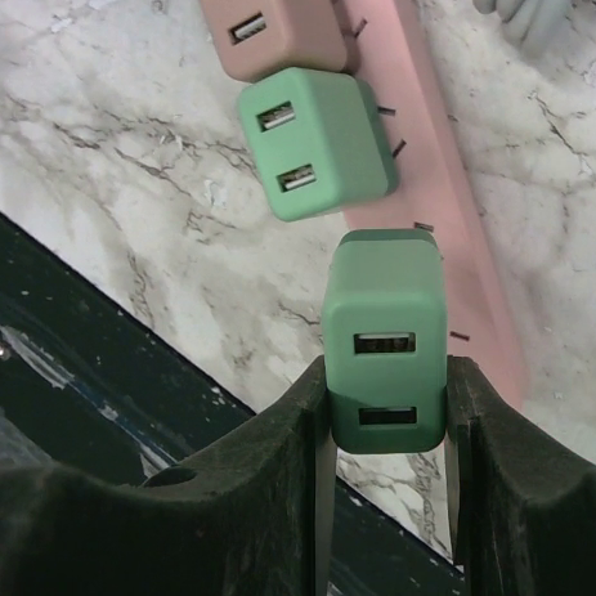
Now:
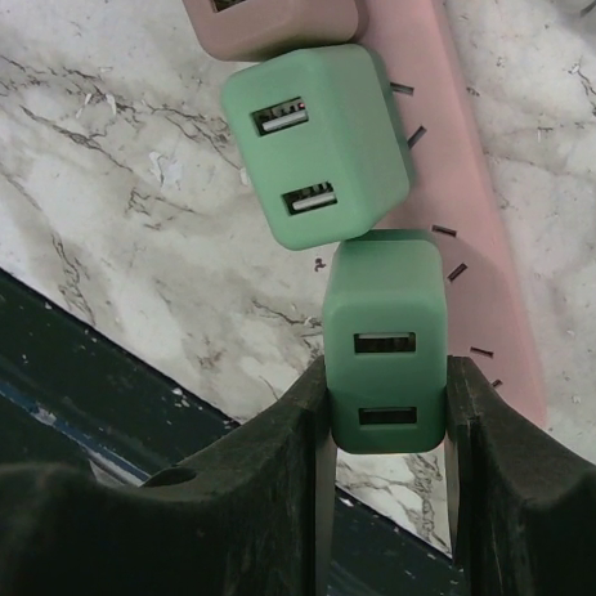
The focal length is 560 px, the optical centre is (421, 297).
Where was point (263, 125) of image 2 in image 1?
[265, 124]
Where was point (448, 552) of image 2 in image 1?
[449, 556]
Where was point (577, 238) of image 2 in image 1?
[546, 240]
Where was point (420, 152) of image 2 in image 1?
[402, 162]
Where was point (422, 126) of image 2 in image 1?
[404, 141]
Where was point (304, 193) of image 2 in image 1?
[293, 175]
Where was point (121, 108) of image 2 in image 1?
[186, 146]
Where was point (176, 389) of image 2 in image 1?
[215, 387]
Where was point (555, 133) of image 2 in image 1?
[521, 149]
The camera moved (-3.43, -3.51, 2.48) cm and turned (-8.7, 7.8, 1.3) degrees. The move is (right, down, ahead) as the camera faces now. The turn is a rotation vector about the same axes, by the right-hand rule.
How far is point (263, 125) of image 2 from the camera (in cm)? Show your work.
Same point in image 1: (265, 124)
Lens distortion: small
With the camera's turn undone = (265, 124) rotated by (8.7, -7.8, -1.3) degrees = (160, 18)
Shift in y = 18 - 125 = -107 px
Pixels from centre = 18 - 297 = -279 px
Depth = (focal length × move down - pixels from centre × move ahead) / shift = (560 × (-3.51) - (-279) × 2.48) / (-107) = (-1965.6 - (-691.92)) / (-107) = -1273.68 / (-107) = 11.9 cm
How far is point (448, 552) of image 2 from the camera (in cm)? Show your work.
Same point in image 1: (449, 556)
Lens distortion: small
With the camera's turn undone = (449, 556) rotated by (8.7, -7.8, -1.3) degrees = (378, 459)
Shift in y = 459 - 552 = -93 px
Pixels from centre = 459 - 297 = 162 px
Depth = (focal length × move down - pixels from centre × move ahead) / shift = (560 × (-3.51) - 162 × 2.48) / (-93) = (-1965.6 - 401.76) / (-93) = -2367.36 / (-93) = 25.5 cm
